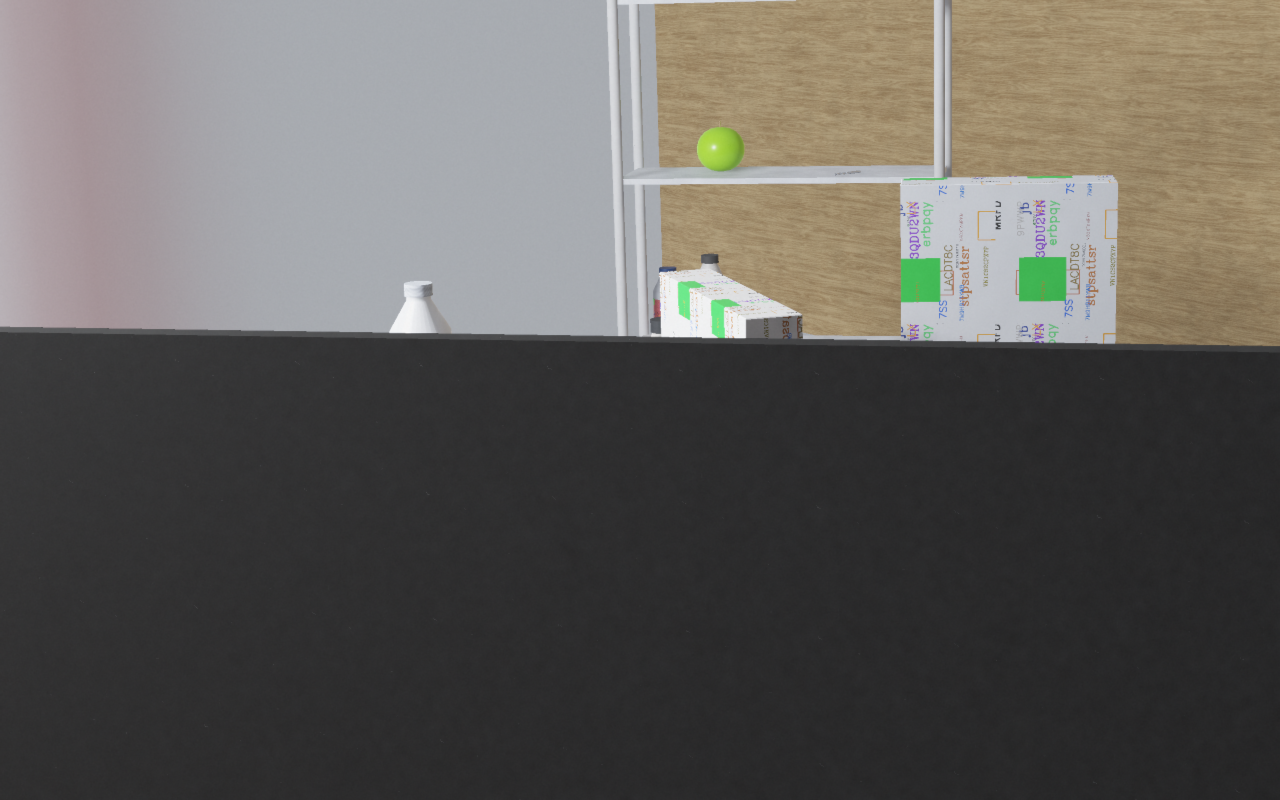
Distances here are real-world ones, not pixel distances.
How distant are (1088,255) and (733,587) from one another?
0.737 metres

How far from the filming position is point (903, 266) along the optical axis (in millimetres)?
2004

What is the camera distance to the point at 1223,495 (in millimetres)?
1298

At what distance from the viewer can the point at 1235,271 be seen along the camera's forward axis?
527.2cm

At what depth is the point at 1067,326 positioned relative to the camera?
1.995 meters

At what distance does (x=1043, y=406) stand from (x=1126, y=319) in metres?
4.425

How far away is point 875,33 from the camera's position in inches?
248.13

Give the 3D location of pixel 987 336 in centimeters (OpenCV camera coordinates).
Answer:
(32.9, -6.0, 200.7)

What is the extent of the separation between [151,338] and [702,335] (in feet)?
2.040

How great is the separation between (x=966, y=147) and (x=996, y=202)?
13.577ft

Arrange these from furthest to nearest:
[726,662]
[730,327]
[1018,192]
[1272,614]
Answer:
[1018,192], [730,327], [726,662], [1272,614]

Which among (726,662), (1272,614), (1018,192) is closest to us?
(1272,614)

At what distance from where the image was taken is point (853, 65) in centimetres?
641.0

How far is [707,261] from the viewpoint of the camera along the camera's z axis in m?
3.589

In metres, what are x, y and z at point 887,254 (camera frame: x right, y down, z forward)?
(0.749, -0.440, 6.404)

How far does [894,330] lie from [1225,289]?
1.320 m

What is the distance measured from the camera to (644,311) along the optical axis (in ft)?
12.085

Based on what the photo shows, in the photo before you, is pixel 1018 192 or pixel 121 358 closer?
pixel 121 358

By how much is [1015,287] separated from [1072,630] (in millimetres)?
706

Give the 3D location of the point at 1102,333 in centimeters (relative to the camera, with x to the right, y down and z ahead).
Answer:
(43.5, -6.3, 199.2)

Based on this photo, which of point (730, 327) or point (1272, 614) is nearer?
point (1272, 614)

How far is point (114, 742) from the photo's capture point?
1.526 metres

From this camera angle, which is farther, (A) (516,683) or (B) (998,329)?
(B) (998,329)
